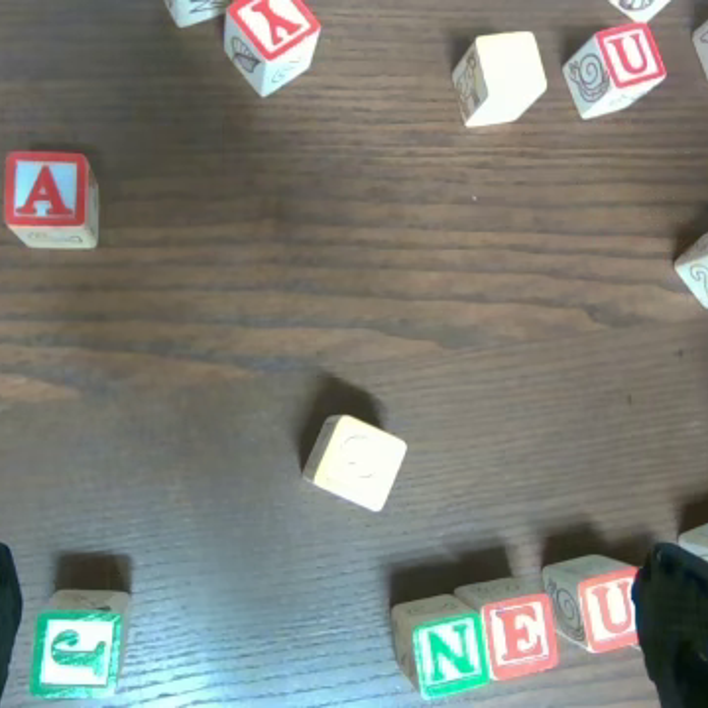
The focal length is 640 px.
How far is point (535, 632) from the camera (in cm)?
25.7
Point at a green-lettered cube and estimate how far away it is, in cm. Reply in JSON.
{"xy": [83, 622], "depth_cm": 23.1}
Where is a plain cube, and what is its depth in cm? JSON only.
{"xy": [498, 75], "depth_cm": 28.8}
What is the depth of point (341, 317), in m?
0.29
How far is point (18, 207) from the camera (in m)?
0.24
